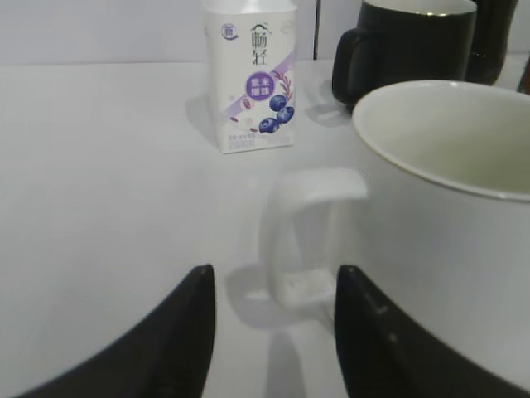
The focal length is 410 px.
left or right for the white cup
Right.
